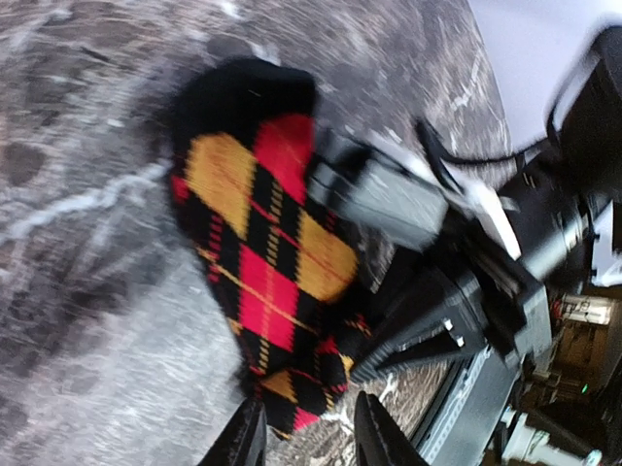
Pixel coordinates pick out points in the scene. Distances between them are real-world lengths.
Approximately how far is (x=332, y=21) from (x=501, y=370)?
0.647 metres

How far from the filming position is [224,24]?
0.436 feet

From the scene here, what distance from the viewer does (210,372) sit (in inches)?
5.64

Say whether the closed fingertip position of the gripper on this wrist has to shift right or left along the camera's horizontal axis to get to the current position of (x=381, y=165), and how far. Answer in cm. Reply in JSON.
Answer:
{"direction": "right", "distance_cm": 2.2}

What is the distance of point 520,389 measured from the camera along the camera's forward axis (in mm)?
658

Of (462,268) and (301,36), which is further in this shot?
(301,36)

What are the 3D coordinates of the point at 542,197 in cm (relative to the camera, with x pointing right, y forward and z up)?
(12.2, 13.9, 1.9)

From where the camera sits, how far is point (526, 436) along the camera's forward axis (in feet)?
2.397

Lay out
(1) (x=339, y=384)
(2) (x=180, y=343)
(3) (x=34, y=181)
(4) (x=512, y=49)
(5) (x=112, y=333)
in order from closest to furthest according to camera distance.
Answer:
(3) (x=34, y=181) < (5) (x=112, y=333) < (2) (x=180, y=343) < (1) (x=339, y=384) < (4) (x=512, y=49)

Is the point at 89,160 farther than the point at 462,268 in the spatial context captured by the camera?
No

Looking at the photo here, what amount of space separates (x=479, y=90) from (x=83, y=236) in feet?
1.408

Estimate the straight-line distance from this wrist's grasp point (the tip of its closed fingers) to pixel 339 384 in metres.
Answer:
0.070

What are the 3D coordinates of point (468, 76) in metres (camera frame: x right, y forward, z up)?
(0.194, 0.325, 0.184)

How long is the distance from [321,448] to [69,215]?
20.9 cm

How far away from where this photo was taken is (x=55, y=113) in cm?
9.2

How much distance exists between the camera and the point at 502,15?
1.101 feet

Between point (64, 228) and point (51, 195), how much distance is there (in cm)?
1.3

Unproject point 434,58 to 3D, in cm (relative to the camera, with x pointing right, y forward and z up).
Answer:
(12.5, 26.7, 16.5)

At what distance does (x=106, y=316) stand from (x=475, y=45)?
0.478m

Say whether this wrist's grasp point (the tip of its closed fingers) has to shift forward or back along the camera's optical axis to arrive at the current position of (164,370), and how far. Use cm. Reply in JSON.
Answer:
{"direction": "forward", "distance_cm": 3.6}

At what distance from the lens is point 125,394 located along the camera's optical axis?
0.381 ft

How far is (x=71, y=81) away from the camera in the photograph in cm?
9.4

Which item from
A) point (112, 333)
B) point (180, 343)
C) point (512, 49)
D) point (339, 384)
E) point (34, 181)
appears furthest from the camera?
point (512, 49)

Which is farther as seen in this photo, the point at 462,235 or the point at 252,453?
the point at 462,235

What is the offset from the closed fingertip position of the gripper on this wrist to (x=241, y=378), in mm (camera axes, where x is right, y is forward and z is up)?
(-33, 62, -18)

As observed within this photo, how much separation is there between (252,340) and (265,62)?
133mm

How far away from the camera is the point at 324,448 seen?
20.2cm
